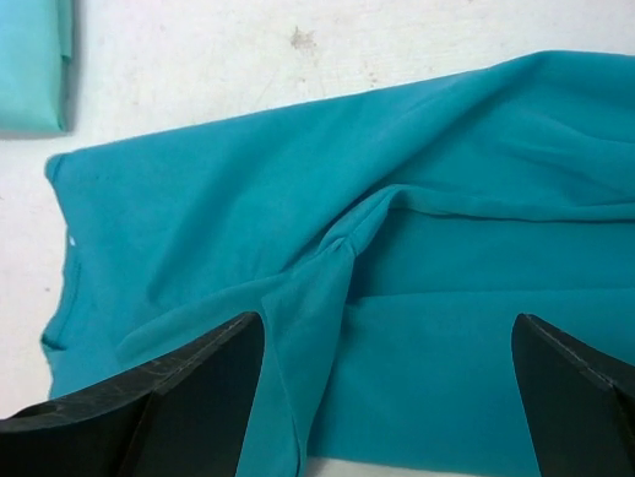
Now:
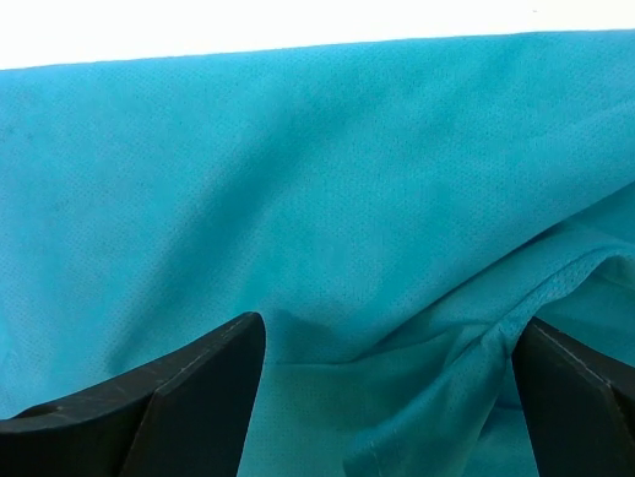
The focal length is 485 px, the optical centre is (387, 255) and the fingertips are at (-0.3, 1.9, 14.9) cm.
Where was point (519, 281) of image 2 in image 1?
[358, 212]
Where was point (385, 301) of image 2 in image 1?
[295, 236]
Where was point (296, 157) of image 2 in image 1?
[250, 168]
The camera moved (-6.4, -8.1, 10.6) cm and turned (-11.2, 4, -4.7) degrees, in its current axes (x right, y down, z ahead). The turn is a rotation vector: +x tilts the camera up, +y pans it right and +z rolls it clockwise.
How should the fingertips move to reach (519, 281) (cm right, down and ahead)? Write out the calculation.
Same point in image 1: (358, 212)
Lens distortion: small
Without the rotation = (358, 212) rotated by (11.2, -4, 4.7) degrees = (330, 109)
Shift in x = 330 - 519 = -189 px
Pixels from centre = 330 - 387 = -57 px
Depth = (focal length * move right - pixels from centre * move ahead) / shift = (485 * (-6.4) - (-57) * 10.6) / (-189) = (-3104 - (-604.2)) / (-189) = -2499.8 / (-189) = 13.2 cm
Right of the camera = (x - centre x) * depth / focal length = (519 - 387) * 13.2 / 485 = 3.6 cm
Down from the camera = (y - centre y) * depth / focal length = (281 - 255) * 13.2 / 485 = 0.7 cm
From the fingertips = (right, down, depth) - fingertips = (3.6, 0.7, 13.2) - (-0.3, 1.9, 14.9) = (3.9, -1.2, -1.7) cm
Between the fingers? no
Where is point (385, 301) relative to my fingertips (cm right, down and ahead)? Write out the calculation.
Same point in image 1: (295, 236)
Lens distortion: small
Without the rotation = (295, 236) rotated by (11.2, -4, 4.7) degrees = (262, 129)
Shift in y = 129 - 301 = -172 px
Pixels from centre = 129 - 255 = -126 px
Depth = (focal length * move down - pixels from centre * move ahead) / shift = (485 * (-8.1) - (-126) * 10.6) / (-172) = (-3928.5 - (-1335.6)) / (-172) = -2592.9 / (-172) = 15.1 cm
Right of the camera = (x - centre x) * depth / focal length = (385 - 387) * 15.1 / 485 = -0.1 cm
Down from the camera = (y - centre y) * depth / focal length = (301 - 255) * 15.1 / 485 = 1.4 cm
From the fingertips = (right, down, depth) - fingertips = (-0.1, 1.4, 15.1) - (-0.3, 1.9, 14.9) = (0.2, -0.5, 0.2) cm
Between the fingers? yes
